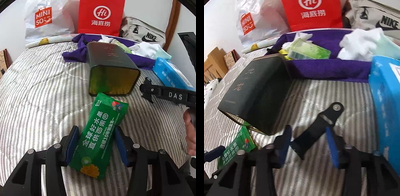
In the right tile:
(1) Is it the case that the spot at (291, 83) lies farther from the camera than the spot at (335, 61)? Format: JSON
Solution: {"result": true}
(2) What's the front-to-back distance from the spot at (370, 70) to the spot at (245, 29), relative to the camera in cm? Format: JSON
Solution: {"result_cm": 18.6}
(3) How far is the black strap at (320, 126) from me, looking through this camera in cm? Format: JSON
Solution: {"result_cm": 12.8}
